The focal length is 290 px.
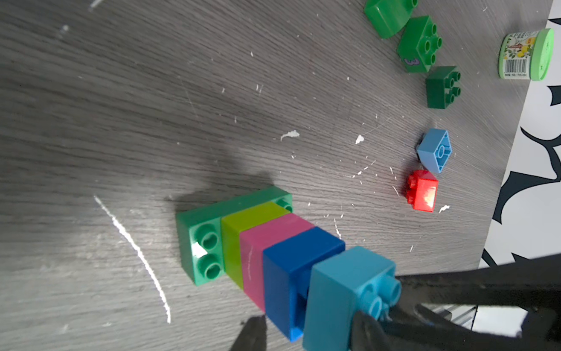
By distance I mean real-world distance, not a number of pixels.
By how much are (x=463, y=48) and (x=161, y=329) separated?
392 millimetres

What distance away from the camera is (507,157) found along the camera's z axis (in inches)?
21.80

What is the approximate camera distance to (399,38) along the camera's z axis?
0.782 ft

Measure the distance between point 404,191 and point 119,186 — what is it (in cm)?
26.7

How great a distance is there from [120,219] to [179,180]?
0.100 feet

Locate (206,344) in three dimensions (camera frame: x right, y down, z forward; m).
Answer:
(-0.045, 0.099, 0.185)

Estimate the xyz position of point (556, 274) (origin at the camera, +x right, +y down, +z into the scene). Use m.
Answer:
(0.095, 0.032, 0.090)

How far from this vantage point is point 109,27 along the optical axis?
0.396 ft

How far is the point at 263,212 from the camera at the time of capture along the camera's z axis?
0.492 feet

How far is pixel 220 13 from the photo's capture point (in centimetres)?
14.5

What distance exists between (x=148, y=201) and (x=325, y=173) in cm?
12.4

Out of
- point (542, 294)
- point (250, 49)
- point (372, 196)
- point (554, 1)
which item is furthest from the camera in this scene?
point (554, 1)

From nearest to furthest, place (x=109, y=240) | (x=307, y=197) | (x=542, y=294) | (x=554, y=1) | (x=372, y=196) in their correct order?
(x=542, y=294) < (x=109, y=240) < (x=307, y=197) < (x=372, y=196) < (x=554, y=1)

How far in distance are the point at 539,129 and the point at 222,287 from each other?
74.1 cm

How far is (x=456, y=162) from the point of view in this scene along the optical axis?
0.381 m

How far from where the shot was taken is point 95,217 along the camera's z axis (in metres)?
0.133

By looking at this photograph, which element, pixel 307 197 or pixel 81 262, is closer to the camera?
pixel 81 262

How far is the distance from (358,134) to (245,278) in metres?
0.148

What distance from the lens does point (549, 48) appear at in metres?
0.384

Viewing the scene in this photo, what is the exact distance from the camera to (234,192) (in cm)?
17.3

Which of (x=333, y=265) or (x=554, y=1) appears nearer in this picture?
(x=333, y=265)

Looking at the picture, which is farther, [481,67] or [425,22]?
[481,67]

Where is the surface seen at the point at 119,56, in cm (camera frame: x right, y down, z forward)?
(-6.6, -4.6, 12.5)
